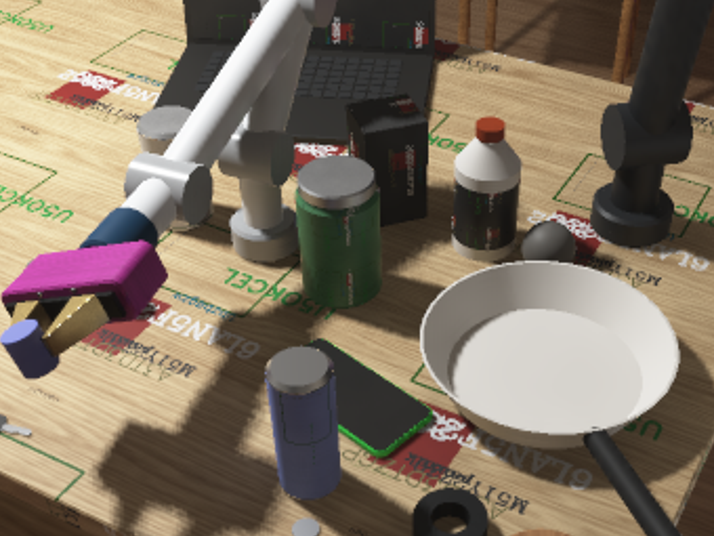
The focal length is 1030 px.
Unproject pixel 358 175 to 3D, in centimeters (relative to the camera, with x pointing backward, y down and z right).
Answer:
(-100.2, -8.7, 0.3)

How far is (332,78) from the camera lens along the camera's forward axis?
1.420 metres

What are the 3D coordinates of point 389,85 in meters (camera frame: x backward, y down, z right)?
(-1.403, -0.240, 0.046)

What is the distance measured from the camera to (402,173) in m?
1.136

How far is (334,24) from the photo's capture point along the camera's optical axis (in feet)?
4.821

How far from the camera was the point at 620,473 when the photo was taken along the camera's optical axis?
2.627 ft

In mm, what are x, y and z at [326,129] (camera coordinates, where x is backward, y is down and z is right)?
(-1318, -171, -36)

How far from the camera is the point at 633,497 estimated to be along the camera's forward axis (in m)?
0.777

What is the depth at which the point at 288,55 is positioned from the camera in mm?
1071

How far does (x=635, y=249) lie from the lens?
1.124 m

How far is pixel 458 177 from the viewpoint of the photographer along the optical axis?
1.074 metres

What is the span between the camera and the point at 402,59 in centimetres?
146.1
